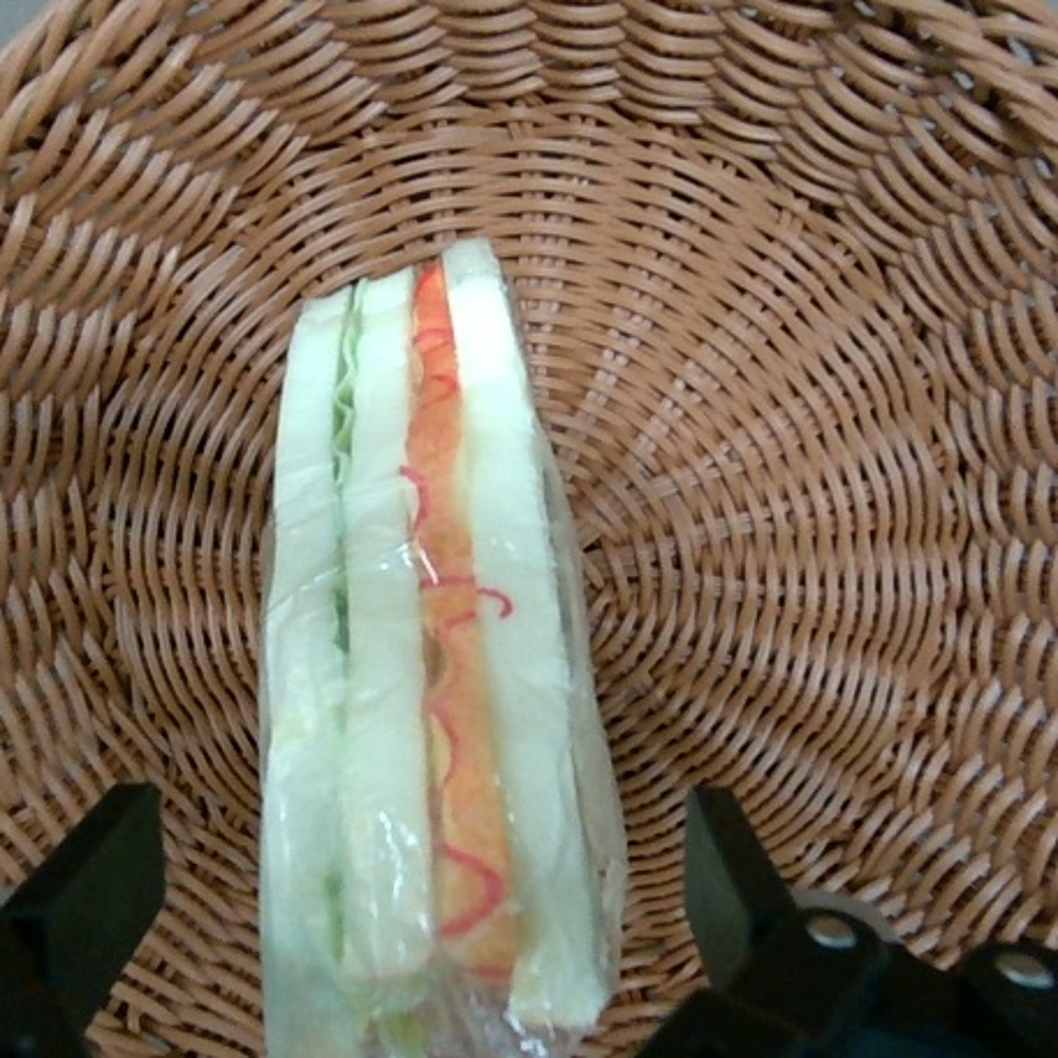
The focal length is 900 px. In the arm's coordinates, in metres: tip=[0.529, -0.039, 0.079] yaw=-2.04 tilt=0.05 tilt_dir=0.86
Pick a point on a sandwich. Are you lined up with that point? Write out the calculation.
Sandwich: at (434, 709)
Spot straight below the gripper: (430, 801)
Error right in the picture ≈ 0.004 m
Error up in the picture ≈ 0.028 m
Picture right, in the arm's axes = (cos(yaw), sin(yaw)) = (cos(-2.04), sin(-2.04)) = (-0.452, -0.892)
Picture up, in the arm's axes = (-sin(yaw), cos(yaw)) = (0.892, -0.452)
Move = error right × picture right + error up × picture up = 0.004 × (-0.452, -0.892) + 0.028 × (0.892, -0.452) = (0.023, -0.016) m
Goal = tip + move = (0.529, -0.039) + (0.023, -0.016) = (0.552, -0.055) m
Length of the move = √(0.023² + (-0.016)²) = 0.028 m
Lined up (within 0.02 m)? 0.028 ≥ 0.02, so no
